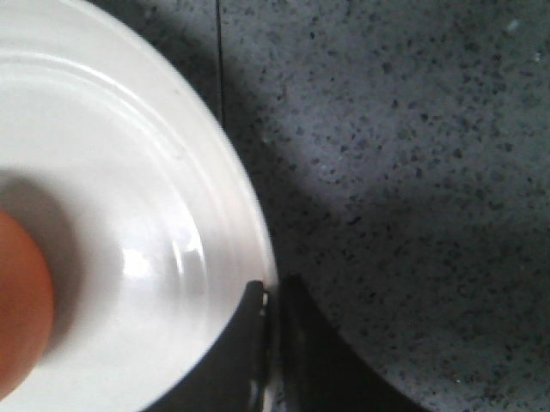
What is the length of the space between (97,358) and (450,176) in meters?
0.135

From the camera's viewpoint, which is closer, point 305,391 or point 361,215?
point 305,391

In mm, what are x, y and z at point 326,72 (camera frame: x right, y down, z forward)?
(17, -40, 136)

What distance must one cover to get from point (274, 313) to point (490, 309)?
0.074 meters

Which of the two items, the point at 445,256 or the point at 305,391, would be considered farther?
the point at 445,256

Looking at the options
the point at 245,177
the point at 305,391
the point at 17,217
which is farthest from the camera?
the point at 17,217

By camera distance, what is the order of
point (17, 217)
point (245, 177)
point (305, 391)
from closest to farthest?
1. point (305, 391)
2. point (245, 177)
3. point (17, 217)

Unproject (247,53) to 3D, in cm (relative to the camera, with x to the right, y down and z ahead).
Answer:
(-0.8, -4.7, 13.9)

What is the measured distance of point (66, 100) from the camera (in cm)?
14.0

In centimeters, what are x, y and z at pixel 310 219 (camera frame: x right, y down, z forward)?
(1.3, 0.8, 14.1)

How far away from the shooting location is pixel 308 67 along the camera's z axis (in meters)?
0.137

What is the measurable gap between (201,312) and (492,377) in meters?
0.096

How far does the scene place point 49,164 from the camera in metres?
0.144

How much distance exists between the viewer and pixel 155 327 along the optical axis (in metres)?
0.146

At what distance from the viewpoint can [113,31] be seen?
12.2 cm

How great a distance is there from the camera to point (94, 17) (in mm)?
121

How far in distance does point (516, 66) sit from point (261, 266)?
0.097 m

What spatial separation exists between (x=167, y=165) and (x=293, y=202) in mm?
43

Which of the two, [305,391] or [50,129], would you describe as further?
[50,129]

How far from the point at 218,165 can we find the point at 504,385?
0.114m

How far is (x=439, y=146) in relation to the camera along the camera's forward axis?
133 millimetres

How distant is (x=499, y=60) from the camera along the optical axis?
0.420ft

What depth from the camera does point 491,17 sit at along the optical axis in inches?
5.01
